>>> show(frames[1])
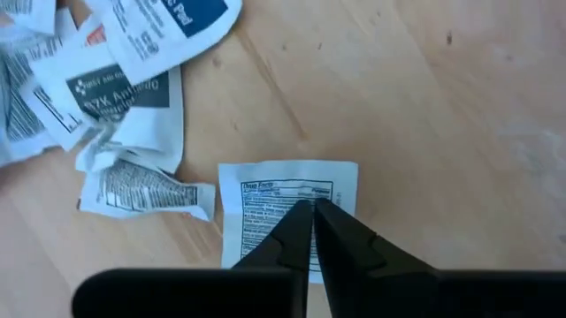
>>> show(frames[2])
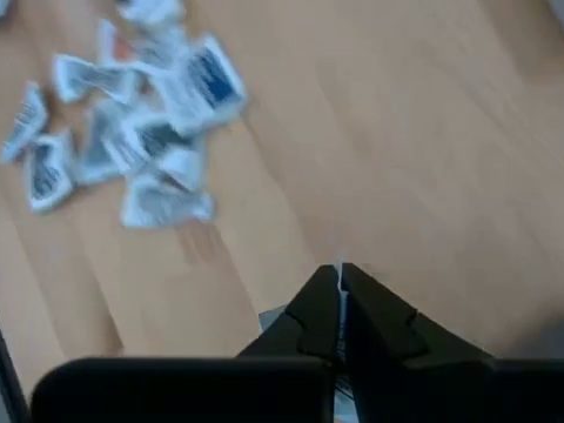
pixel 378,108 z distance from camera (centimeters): 20.7
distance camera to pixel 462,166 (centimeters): 19.4
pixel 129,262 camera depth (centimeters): 25.0
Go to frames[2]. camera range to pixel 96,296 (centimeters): 25.7
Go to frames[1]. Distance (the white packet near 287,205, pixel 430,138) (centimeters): 4.6
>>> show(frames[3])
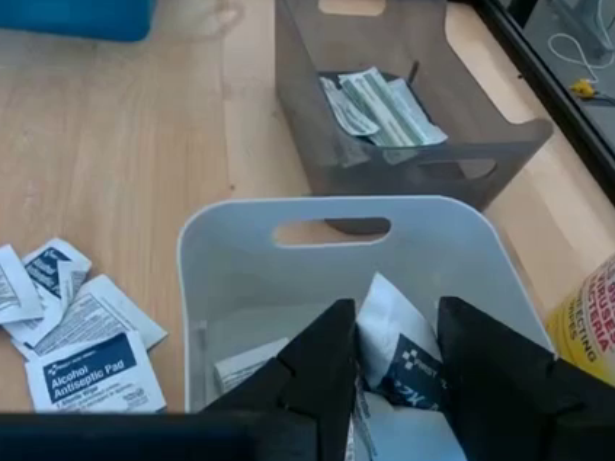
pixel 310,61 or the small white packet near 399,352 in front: small white packet near 399,352
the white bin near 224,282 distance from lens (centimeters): 23.1
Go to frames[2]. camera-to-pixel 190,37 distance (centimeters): 24.0
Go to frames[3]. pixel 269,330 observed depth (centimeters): 25.1
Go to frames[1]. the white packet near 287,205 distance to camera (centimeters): 9.0
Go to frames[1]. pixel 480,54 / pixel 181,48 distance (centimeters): 7.9
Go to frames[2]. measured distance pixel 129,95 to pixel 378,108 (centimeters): 15.6
